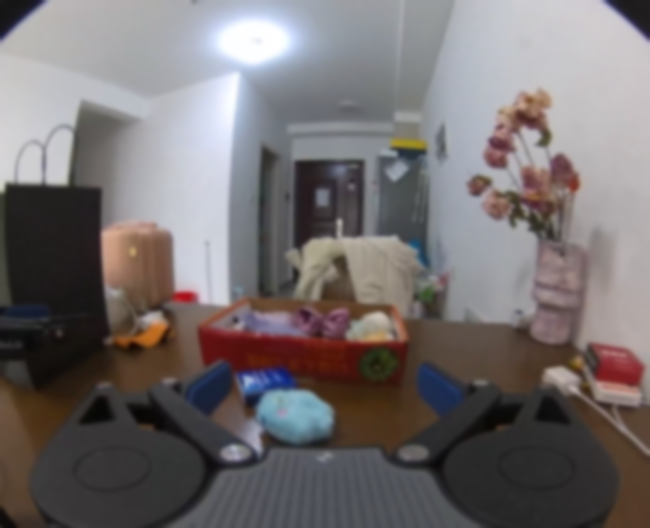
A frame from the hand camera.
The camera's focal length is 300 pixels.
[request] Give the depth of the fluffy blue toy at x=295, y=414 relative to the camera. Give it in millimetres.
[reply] It's roughly 288mm from the lens.
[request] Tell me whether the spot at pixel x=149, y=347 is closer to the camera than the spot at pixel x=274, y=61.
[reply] yes
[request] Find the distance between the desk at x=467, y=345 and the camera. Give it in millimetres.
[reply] 565mm.
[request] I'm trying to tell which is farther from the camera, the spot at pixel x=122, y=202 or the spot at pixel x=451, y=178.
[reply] The spot at pixel x=122, y=202, it's more distant.
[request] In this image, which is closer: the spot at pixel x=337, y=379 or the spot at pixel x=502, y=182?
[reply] It looks like the spot at pixel x=337, y=379 is nearer.
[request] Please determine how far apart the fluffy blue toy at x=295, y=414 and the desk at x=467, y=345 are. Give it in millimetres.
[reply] 422mm or so.
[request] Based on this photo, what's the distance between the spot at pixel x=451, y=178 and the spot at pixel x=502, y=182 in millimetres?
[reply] Approximately 943mm.
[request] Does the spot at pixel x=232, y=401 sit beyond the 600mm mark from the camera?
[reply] no
